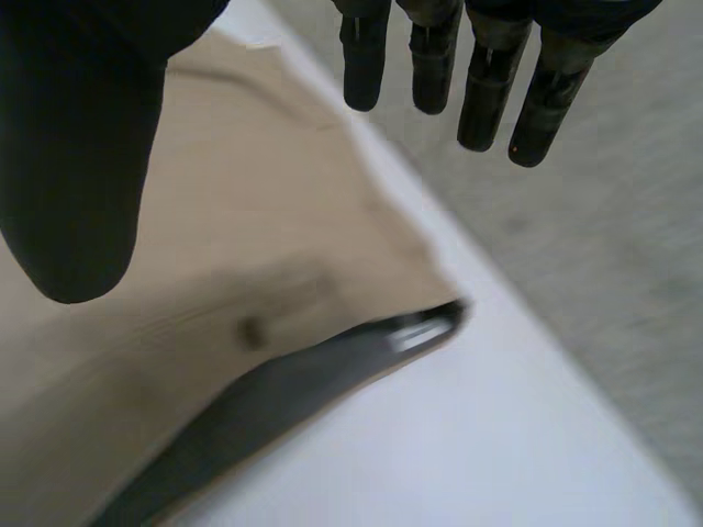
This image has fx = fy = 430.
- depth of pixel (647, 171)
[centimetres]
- Roughly 52.5 cm from the viewpoint.
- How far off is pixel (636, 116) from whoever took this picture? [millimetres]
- Approximately 524 mm.
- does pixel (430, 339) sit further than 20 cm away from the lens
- yes
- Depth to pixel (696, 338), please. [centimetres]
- 52.3 cm, roughly.
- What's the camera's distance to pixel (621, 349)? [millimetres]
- 567 mm.
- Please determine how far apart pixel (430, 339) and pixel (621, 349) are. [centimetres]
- The distance is about 29.6 cm.
